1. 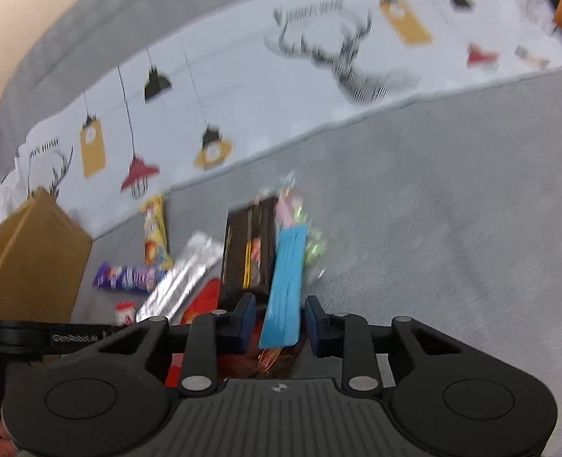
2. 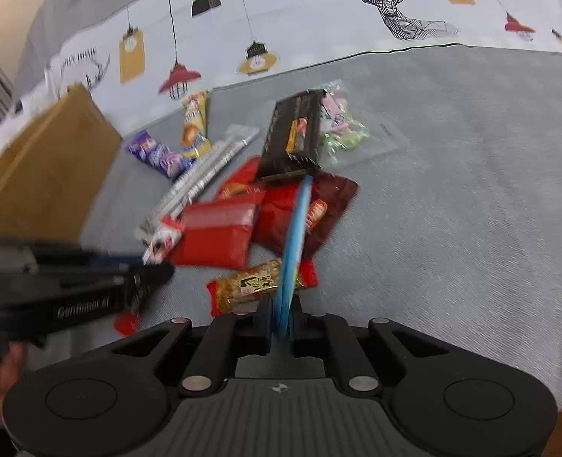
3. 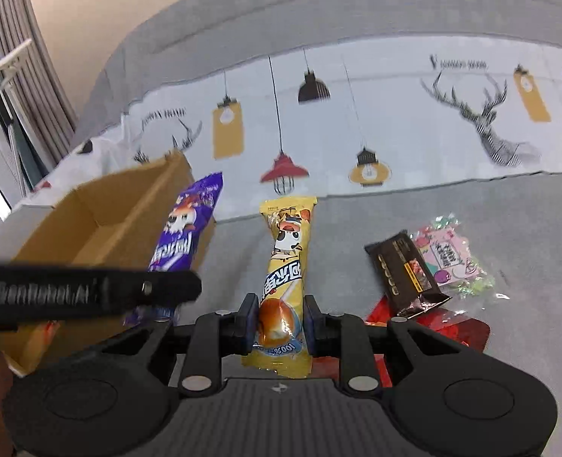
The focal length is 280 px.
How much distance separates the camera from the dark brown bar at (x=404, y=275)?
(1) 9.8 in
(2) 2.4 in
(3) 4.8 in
1
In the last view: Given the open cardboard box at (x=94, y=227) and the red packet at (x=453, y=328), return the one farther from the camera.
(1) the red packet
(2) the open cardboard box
2
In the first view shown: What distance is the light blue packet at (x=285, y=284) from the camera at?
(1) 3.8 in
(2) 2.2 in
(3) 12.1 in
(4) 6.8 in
4
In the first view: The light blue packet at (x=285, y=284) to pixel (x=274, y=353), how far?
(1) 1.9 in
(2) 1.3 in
1
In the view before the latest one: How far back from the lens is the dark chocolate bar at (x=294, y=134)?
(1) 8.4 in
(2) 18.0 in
1
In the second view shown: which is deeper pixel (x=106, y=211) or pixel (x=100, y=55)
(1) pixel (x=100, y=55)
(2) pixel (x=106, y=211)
1
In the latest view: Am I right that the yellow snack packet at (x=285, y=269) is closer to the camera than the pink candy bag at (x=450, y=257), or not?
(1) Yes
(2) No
1
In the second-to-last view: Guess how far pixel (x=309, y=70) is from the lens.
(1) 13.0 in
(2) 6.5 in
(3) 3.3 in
1
